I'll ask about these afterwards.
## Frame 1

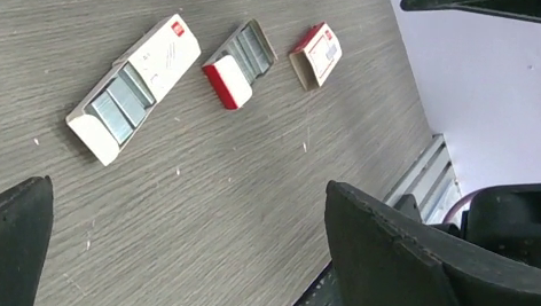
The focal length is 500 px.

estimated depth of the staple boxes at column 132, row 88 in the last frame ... 258 mm
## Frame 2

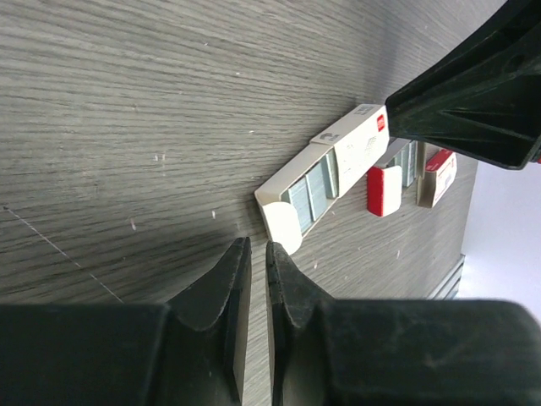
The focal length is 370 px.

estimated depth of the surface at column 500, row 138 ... 202 mm
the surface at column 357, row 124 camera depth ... 189 mm
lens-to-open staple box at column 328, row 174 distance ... 174 mm
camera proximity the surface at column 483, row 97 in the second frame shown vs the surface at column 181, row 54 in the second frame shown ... the surface at column 181, row 54 in the second frame shown
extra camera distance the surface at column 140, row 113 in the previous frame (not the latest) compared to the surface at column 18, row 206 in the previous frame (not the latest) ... 146 mm
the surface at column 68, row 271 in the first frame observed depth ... 223 mm
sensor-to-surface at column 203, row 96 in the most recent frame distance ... 125 mm
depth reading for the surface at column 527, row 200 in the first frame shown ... 448 mm
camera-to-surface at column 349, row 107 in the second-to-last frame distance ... 525 mm
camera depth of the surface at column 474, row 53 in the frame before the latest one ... 710 mm
